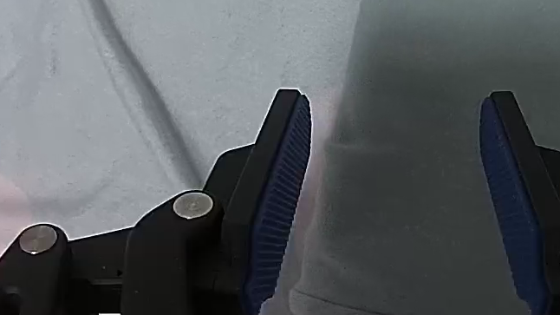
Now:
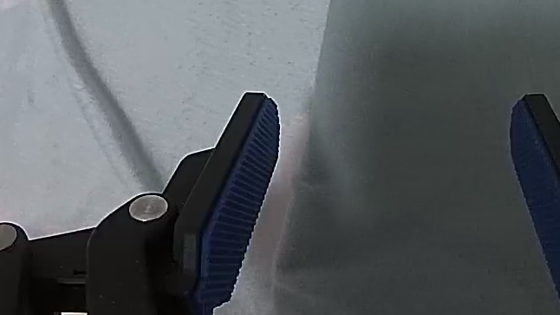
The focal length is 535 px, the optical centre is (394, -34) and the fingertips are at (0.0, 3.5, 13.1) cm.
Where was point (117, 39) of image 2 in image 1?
[152, 10]
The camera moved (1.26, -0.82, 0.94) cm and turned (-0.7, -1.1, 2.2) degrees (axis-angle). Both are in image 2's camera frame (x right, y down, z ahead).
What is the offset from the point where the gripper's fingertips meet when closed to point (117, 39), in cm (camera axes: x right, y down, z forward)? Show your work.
In image 1: (152, 10)
Lens distortion: too large to triangulate
Depth ≈ 15.9 cm
Right of the camera ≈ -9.2 cm
Down from the camera ≈ 2.4 cm
From the fingertips = (right, down, depth) − fingertips = (-9.2, 2.4, 15.9) − (0.0, 3.5, 13.1) = (-9.2, -1.1, 2.8) cm
Between the fingers? no
